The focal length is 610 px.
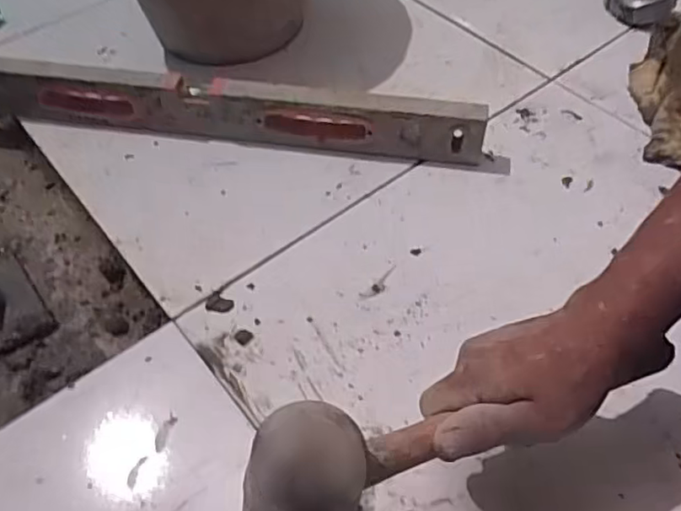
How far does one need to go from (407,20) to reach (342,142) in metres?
0.25

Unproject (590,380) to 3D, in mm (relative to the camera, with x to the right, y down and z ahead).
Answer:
(137, 69, 335)

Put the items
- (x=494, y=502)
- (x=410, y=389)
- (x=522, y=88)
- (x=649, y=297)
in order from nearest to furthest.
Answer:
1. (x=649, y=297)
2. (x=494, y=502)
3. (x=410, y=389)
4. (x=522, y=88)

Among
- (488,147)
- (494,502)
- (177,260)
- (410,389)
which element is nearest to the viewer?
(494,502)

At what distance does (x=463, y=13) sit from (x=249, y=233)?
1.443 feet

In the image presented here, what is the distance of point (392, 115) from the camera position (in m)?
0.59

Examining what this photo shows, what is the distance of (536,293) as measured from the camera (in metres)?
0.52

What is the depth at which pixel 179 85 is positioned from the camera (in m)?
0.62

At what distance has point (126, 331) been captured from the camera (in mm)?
557

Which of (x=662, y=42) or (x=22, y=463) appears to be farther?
(x=662, y=42)

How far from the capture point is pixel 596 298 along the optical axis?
1.184 ft

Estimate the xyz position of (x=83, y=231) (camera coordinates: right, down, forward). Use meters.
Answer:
(-0.266, -0.025, 0.633)

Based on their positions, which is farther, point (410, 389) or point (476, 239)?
point (476, 239)

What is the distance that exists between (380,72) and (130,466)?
0.54 meters

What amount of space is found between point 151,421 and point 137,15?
0.57m

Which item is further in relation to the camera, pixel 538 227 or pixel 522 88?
pixel 522 88

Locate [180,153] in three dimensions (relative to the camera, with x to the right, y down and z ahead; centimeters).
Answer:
(-16.8, -10.7, 64.3)

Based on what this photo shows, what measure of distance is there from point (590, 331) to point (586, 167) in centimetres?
31.9

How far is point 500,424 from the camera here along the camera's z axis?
331mm

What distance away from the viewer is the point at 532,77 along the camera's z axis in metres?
0.70

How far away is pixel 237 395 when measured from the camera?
0.47 metres

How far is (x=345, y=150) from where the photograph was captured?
0.63 metres

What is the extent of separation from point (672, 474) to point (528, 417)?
0.17m
